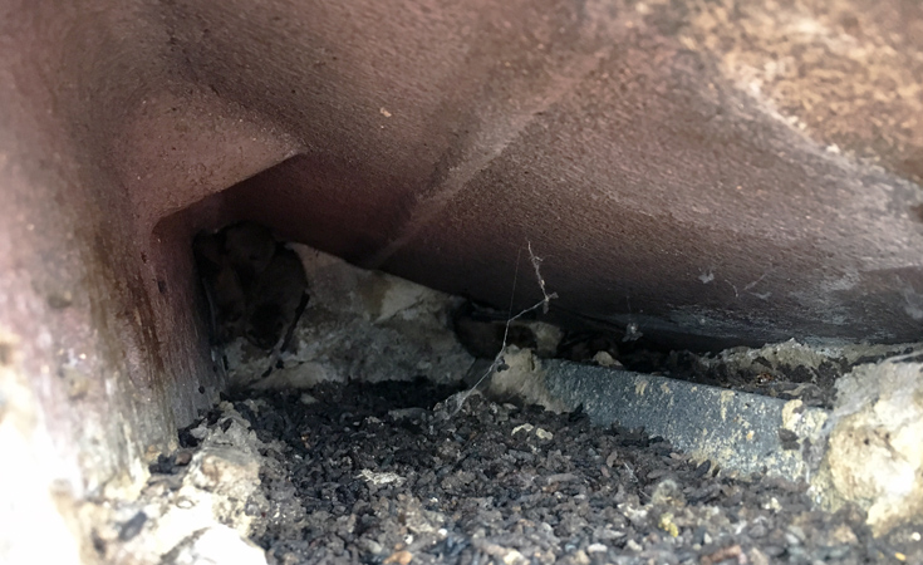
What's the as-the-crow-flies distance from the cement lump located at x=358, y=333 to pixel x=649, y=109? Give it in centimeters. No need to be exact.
The distance is about 19cm.
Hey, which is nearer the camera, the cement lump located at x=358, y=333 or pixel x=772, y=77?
Pixel x=772, y=77, by the look of it.
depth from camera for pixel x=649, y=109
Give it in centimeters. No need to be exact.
The camera is 15cm from pixel x=649, y=109.
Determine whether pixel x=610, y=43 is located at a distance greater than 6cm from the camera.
yes
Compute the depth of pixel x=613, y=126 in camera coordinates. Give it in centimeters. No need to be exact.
The camera is 15cm from pixel x=613, y=126.
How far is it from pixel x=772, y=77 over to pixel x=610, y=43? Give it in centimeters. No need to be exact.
3cm
